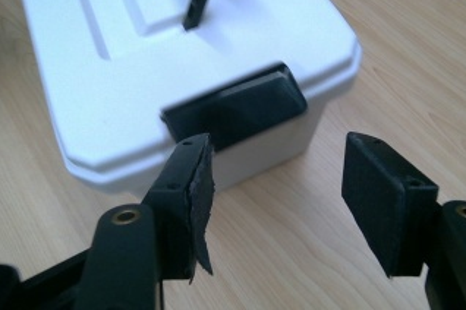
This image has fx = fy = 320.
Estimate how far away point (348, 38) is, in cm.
18.9
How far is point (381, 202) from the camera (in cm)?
7.7
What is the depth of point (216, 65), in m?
0.179
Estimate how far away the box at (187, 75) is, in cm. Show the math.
Physical size: about 18.1 cm
Edges: (41, 75), (355, 75)
Apparent size = 355 - 41 = 314 px
Depth = focal length * physical size / apparent size = 320 * 18.1 / 314 = 18.4 cm
